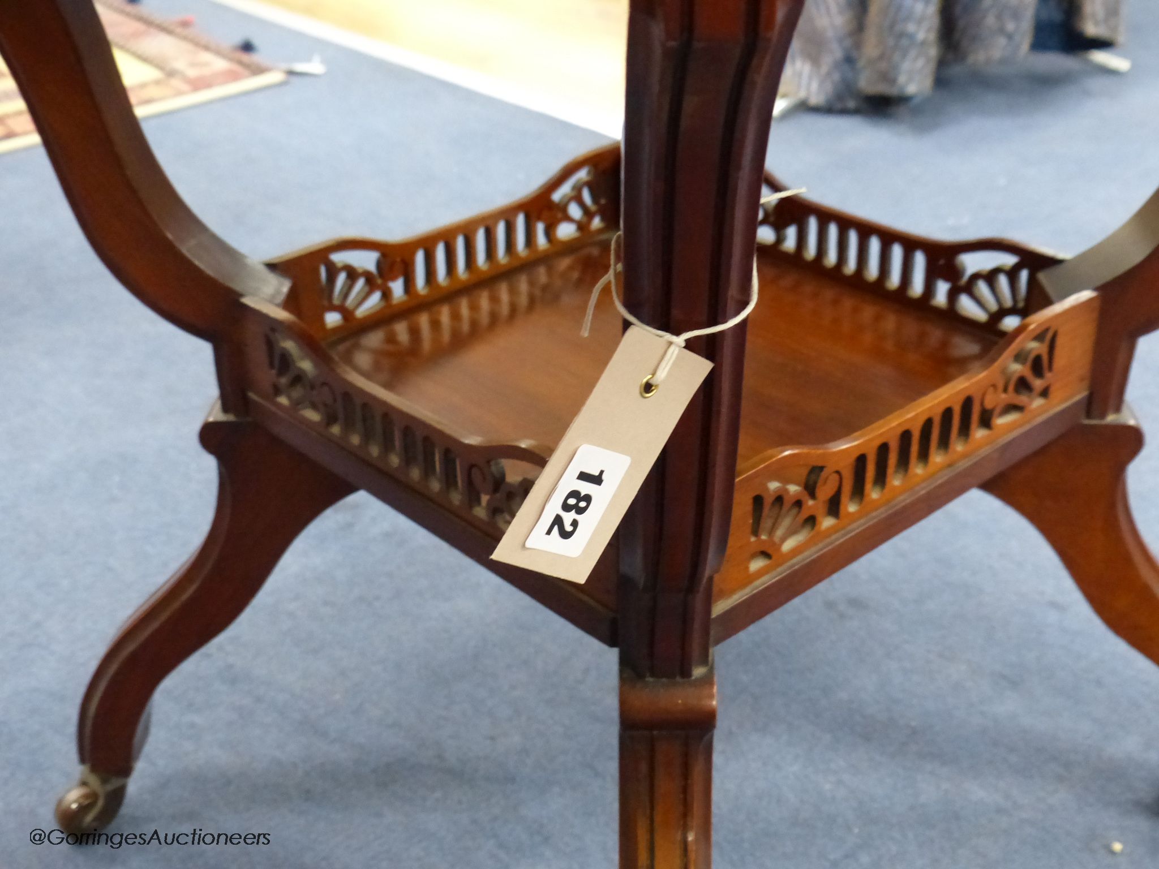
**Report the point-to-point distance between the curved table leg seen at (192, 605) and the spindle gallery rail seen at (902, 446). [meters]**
Around 0.395 m.

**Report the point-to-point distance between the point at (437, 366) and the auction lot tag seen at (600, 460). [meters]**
Around 0.299 m.

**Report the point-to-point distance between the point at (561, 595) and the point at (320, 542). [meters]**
Around 0.573 m.

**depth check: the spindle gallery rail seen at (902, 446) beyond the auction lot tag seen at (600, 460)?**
Yes.

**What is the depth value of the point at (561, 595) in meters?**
About 0.828 m.

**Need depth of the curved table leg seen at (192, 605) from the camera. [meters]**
About 1.028 m from the camera.

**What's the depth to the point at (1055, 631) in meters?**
I'd say 1.251 m.

